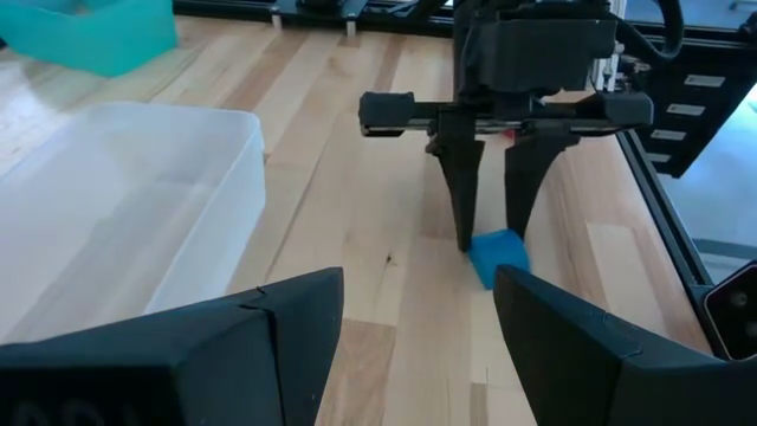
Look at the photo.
How far should the end effector advance along its axis to be level with the blue block near column 498, row 247? Measure in inches.
Answer:
About 5.3 in.
Which way should the end effector shift to line up with the blue block near column 498, row 247, left or right?
Answer:
Right.
